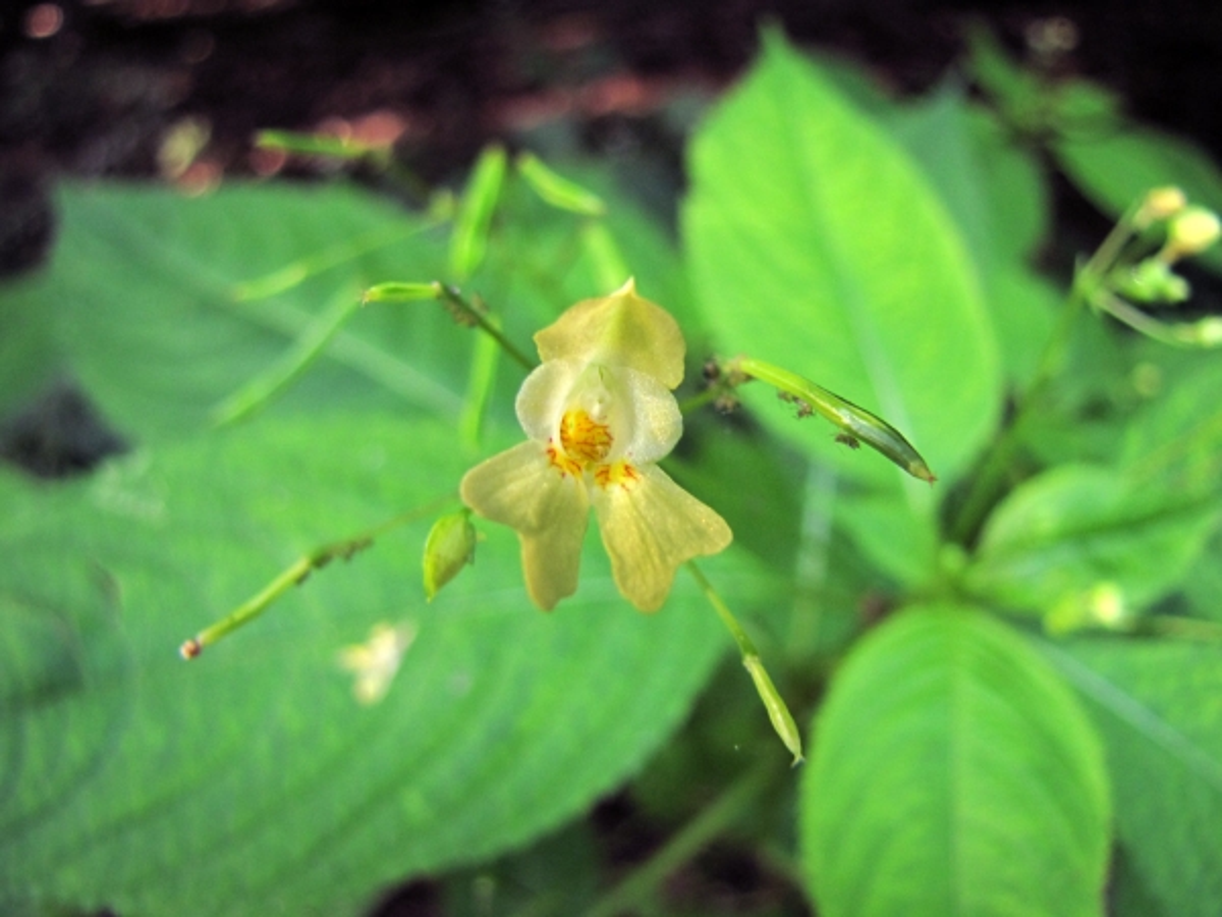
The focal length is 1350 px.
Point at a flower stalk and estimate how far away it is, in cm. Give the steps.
Location: (300, 577)
Endpoints: (180, 651), (449, 496)
Size in the image = sqrt((449 - 180)**2 + (651 - 496)**2) = 310 px
True size ~ 1.3 cm
Depth = focal length * true size / size in the image = 1350 * 1.3 / 310 = 5.7 cm
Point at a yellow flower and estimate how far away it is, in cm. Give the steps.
Location: (597, 453)
Endpoints: (573, 591), (605, 298)
Size in the image = sqrt((605 - 573)**2 + (591 - 298)**2) = 295 px
True size ~ 1.2 cm
Depth = focal length * true size / size in the image = 1350 * 1.2 / 295 = 5.5 cm
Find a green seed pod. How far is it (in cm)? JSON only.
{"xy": [774, 708], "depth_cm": 5.2}
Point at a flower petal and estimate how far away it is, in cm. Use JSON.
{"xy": [534, 516], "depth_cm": 5.5}
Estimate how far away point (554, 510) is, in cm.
5.6
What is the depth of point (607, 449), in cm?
5.8
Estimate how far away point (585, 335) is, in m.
0.055
